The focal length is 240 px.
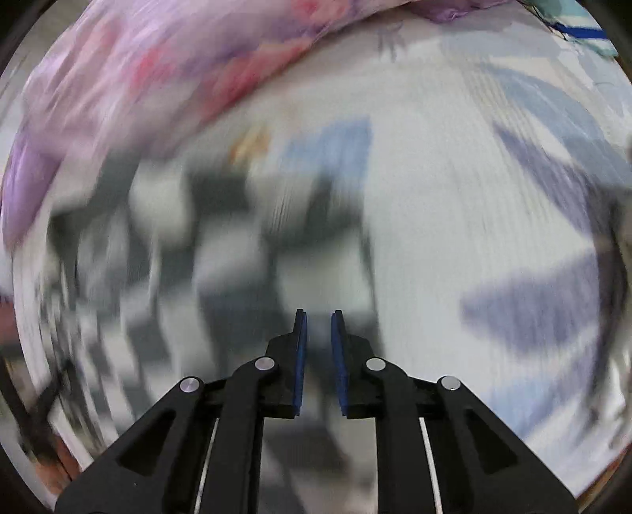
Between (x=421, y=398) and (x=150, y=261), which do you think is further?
(x=150, y=261)

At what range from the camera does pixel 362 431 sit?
12.3 centimetres

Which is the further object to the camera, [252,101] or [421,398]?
[252,101]

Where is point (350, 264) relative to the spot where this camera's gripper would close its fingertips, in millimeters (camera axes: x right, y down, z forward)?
(20, -33, 16)

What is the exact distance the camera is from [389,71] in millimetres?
152

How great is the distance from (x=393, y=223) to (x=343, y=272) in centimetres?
4.5

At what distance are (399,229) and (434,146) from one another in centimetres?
6.9

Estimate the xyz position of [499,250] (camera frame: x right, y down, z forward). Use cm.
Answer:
(12.9, -0.5, 13.5)

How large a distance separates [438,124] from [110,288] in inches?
13.39

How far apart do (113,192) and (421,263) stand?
299 mm

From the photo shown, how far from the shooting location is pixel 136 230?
0.599 ft

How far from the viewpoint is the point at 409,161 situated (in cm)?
14.9

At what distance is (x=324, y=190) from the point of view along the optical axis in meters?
0.154

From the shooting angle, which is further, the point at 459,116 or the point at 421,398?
the point at 459,116

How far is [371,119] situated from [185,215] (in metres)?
0.156

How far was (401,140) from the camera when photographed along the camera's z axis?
150mm

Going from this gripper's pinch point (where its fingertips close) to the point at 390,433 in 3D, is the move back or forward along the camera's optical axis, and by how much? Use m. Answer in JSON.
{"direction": "back", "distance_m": 0.080}

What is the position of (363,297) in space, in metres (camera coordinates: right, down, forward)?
(0.029, 0.023, 0.142)

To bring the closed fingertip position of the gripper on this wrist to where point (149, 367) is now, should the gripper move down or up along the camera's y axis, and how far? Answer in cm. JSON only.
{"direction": "down", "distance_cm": 6.4}

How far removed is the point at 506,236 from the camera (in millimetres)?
134

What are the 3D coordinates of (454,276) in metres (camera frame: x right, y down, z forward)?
(0.090, 0.012, 0.139)

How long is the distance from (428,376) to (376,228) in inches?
3.93

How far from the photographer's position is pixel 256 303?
15.2 centimetres

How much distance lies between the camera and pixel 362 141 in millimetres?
155

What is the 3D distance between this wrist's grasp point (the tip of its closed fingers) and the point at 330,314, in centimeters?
1.7
